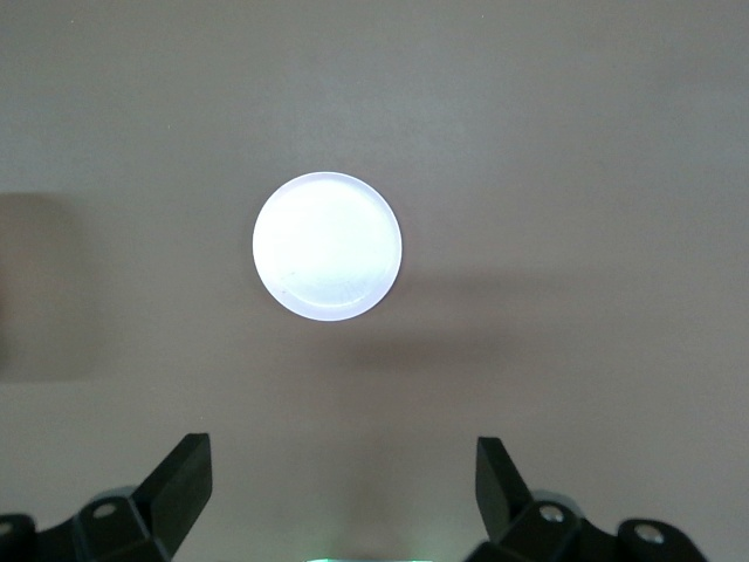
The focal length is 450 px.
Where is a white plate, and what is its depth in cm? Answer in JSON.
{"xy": [325, 239], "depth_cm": 56.7}
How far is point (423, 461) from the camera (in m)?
0.620
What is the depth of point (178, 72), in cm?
54.5
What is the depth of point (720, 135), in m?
0.529
